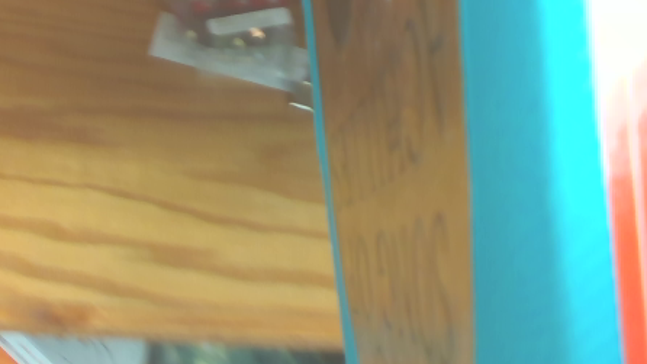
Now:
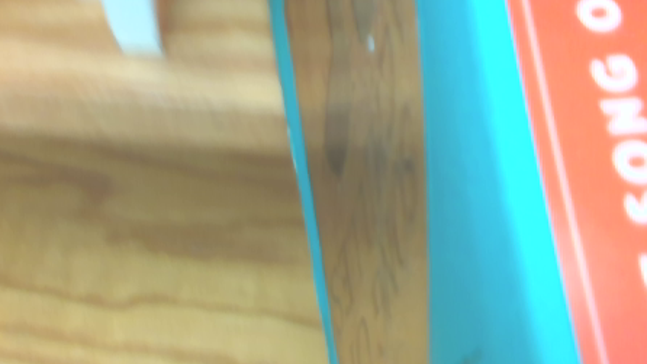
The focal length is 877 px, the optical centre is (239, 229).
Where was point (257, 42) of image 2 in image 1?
out of view
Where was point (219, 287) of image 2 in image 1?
[44, 163]
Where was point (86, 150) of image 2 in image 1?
out of view
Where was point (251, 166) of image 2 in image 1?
[73, 57]
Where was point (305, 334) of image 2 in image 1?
[126, 203]
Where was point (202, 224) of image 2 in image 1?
[26, 107]
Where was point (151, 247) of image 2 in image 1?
out of view
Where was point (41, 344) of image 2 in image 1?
out of view
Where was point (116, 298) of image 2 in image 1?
out of view
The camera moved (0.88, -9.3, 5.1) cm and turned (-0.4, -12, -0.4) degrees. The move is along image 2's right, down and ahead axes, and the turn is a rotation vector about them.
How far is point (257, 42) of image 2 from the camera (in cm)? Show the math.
In image 1: out of view, so can't triangulate
Depth ~ 23.3 cm
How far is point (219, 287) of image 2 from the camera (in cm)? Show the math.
In image 1: (44, 163)
Lens distortion: small
With the camera's turn undone = (44, 163) rotated by (0.4, 12, 0.4) degrees = (231, 158)
Disparity in y = 158 - 287 = -129 px
Pixels from centre = 158 - 229 = -71 px
Depth = (focal length * move down - pixels from centre * move ahead) / disparity = (877 * (-9.3) - (-71) * 5.1) / (-129) = (-8156.1 - (-362.1)) / (-129) = -7794 / (-129) = 60.4 cm
